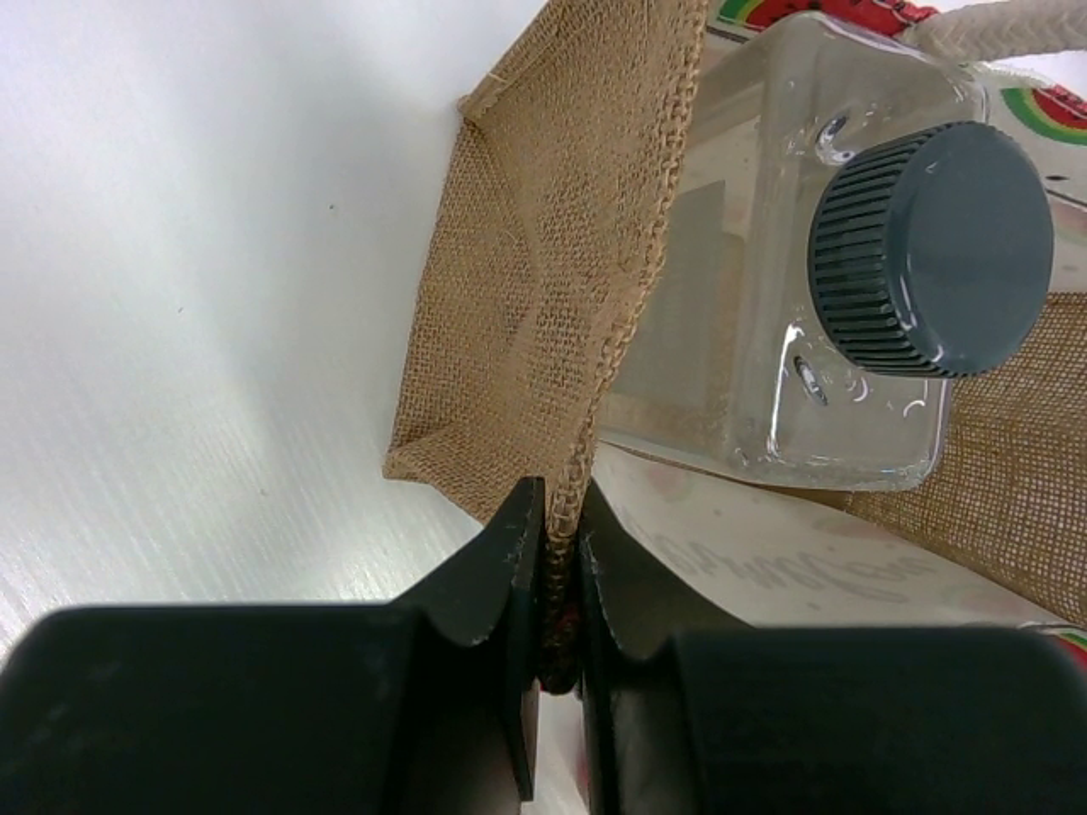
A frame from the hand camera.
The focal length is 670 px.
- the dark cap @ 929,245_width (meters): 0.034
